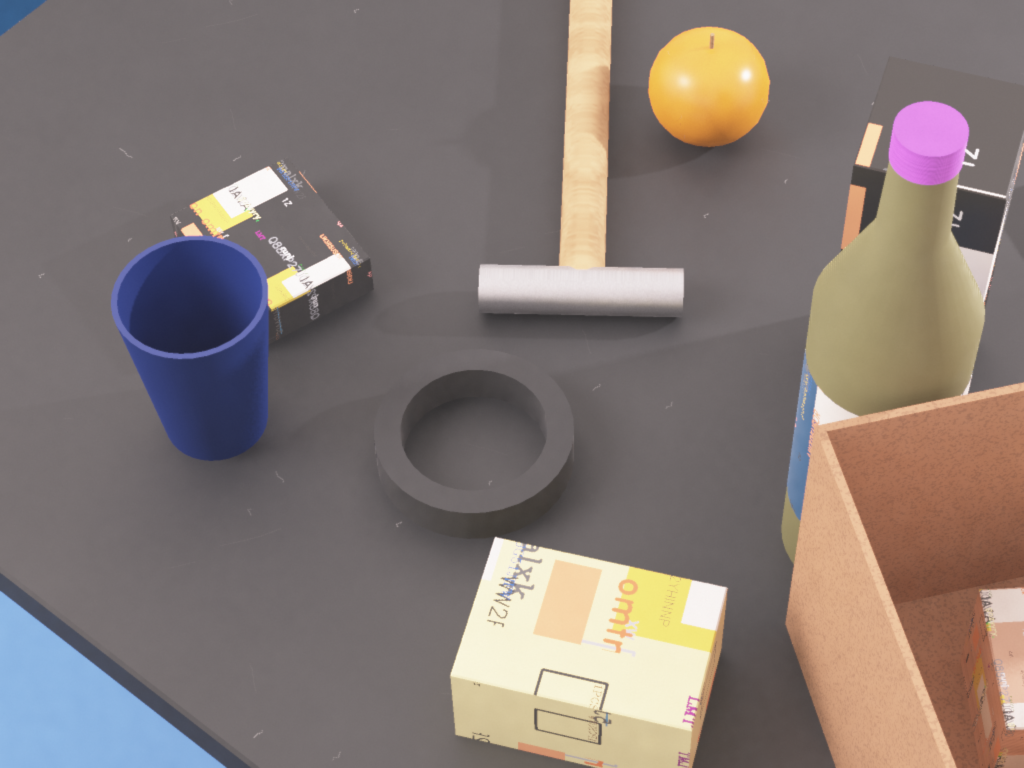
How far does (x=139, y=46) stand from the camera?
1.375m

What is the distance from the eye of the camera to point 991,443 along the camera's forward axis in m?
1.030

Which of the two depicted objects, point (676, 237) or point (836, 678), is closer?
point (836, 678)

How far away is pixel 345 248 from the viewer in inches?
48.84

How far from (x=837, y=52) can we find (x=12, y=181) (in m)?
0.491

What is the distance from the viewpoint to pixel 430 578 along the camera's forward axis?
1149mm

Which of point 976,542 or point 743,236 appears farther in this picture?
point 743,236

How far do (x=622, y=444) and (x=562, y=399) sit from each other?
0.041 meters

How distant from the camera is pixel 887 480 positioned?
1034 mm

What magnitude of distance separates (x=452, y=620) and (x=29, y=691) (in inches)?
40.94

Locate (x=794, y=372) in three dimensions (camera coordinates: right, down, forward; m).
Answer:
(0.151, -0.006, 1.220)

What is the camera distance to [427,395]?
3.931 ft

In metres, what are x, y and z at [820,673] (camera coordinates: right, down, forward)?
(0.145, 0.136, 1.075)

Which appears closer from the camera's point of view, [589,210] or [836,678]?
[836,678]

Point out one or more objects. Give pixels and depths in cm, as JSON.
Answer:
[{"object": "cup", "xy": [195, 317], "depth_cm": 118.7}, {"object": "box", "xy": [285, 243], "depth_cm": 124.3}]

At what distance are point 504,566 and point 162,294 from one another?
23.5cm

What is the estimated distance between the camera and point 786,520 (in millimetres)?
1140

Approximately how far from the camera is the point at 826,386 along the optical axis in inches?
40.19
